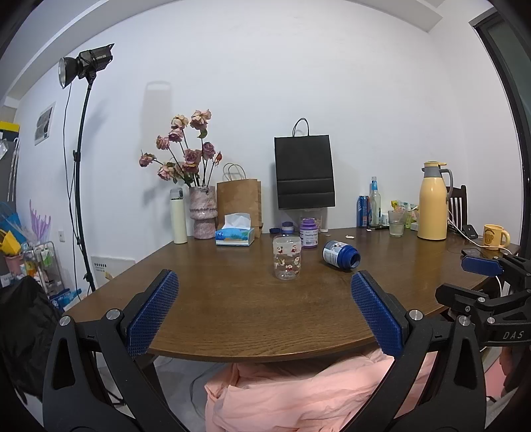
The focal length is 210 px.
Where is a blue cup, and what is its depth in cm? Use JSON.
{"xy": [341, 254], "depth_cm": 45.4}
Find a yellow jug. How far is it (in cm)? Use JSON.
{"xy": [433, 202], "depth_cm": 58.7}
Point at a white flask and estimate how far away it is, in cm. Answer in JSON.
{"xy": [179, 216], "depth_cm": 80.3}
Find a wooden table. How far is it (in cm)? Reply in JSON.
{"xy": [232, 315], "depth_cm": 30.8}
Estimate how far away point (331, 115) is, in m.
0.96
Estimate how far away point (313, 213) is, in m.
0.91
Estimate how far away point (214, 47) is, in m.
0.90
